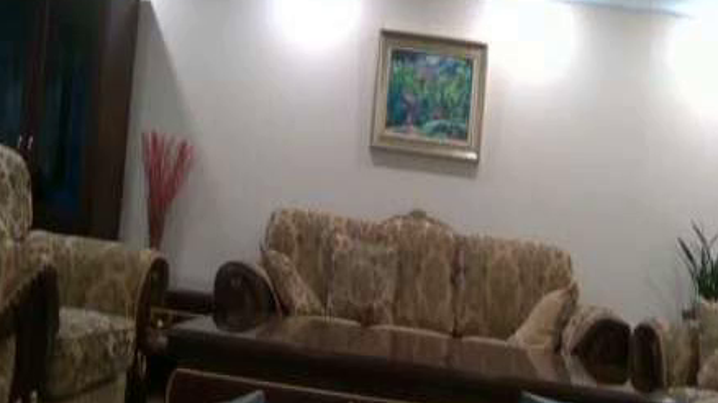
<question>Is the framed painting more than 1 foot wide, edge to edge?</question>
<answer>yes</answer>
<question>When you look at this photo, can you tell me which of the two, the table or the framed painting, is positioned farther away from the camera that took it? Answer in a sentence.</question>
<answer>The framed painting, it's more distant.</answer>
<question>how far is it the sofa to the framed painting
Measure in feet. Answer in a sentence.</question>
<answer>They're about 3.5 feet apart.</answer>
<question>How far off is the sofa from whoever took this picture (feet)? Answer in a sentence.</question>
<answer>Its depth is about 11.2 feet.</answer>
